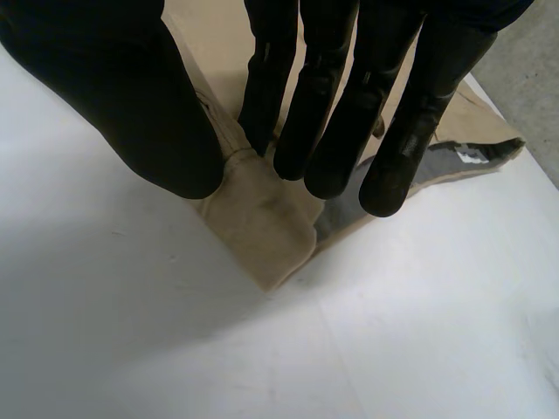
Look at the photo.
Q: What depth would a depth sensor at the camera report for the point at (466, 259)?
A) 22.8 centimeters
B) 61.2 centimeters
C) 13.9 centimeters
D) 37.3 centimeters
A: A
Q: depth of the point at (65, 223)
A) 6.5 centimeters
B) 2.5 centimeters
C) 4.0 centimeters
D) 10.4 centimeters
A: D
Q: How much farther from the camera is the point at (359, 144) than the point at (166, 394)?
A) 1.8 centimeters
B) 3.0 centimeters
C) 1.1 centimeters
A: B
Q: What depth would a depth sensor at the camera report for the point at (503, 64)?
A) 54.9 centimeters
B) 106.4 centimeters
C) 28.4 centimeters
D) 205.9 centimeters
A: A
